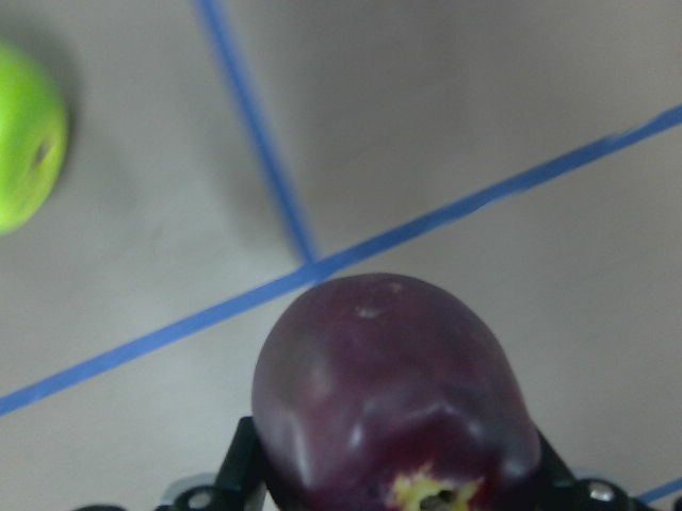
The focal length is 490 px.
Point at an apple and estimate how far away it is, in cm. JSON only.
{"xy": [34, 117], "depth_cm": 23.1}
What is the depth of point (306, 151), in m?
0.266
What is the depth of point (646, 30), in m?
0.267
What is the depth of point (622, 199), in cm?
28.9
